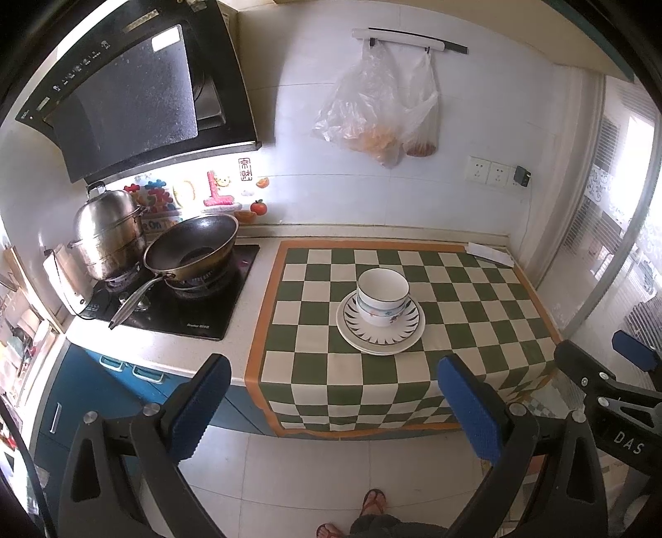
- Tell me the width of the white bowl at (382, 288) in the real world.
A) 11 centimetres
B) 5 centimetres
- A
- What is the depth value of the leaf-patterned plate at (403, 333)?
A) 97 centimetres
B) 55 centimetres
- B
